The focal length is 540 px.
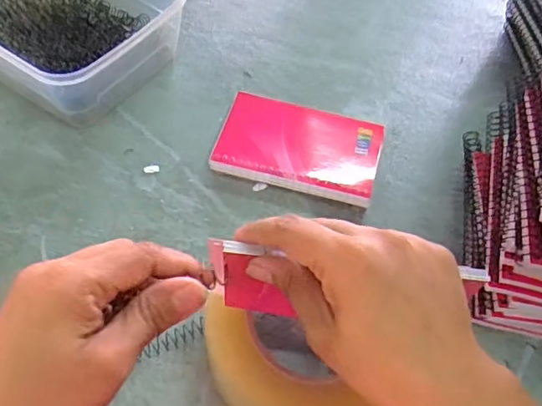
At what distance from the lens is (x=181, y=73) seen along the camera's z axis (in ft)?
1.688

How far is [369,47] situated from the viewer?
0.556 metres

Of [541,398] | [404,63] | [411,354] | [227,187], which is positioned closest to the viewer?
[411,354]

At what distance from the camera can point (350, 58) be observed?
54.5 cm

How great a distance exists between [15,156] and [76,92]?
81 millimetres

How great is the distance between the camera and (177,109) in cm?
49.1

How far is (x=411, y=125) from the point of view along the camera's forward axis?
0.494 meters

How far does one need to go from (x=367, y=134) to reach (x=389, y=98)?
0.074m

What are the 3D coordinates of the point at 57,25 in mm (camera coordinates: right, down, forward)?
(-210, -175, 532)

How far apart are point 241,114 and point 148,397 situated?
0.781 ft

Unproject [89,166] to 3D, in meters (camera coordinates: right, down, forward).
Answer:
(-0.151, -0.030, 0.450)

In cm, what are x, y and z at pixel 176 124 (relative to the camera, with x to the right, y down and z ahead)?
(-8.4, -7.0, 48.1)

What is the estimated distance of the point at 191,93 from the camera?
19.73 inches

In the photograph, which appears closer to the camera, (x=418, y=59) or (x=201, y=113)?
(x=201, y=113)

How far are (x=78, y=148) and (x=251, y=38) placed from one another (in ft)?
0.691

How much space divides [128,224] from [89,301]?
0.666 ft

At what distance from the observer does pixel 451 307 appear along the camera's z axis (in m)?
0.230

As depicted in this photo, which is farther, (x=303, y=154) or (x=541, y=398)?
(x=303, y=154)

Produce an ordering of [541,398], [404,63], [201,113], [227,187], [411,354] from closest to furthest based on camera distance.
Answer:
[411,354] < [541,398] < [227,187] < [201,113] < [404,63]

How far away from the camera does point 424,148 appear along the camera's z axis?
479 millimetres

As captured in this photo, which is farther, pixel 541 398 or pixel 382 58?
pixel 382 58

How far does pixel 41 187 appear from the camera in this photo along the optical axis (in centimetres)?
43.5

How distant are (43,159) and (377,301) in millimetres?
342
